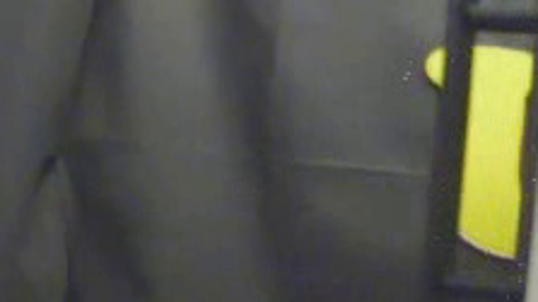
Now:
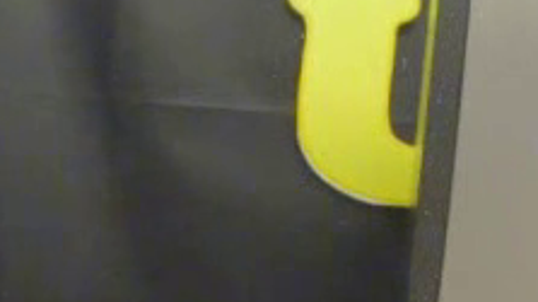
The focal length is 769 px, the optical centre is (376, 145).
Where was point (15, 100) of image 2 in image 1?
[178, 155]
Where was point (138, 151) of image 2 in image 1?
[290, 203]
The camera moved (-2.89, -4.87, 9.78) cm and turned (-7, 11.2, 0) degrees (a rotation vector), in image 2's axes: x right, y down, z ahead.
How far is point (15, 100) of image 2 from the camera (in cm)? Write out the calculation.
Match in image 1: (178, 155)
Lens distortion: too large to triangulate
Depth by eye: about 95.8 cm
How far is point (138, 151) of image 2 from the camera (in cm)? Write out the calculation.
Match in image 1: (290, 203)
Lens distortion: too large to triangulate
Depth by eye: about 100.2 cm
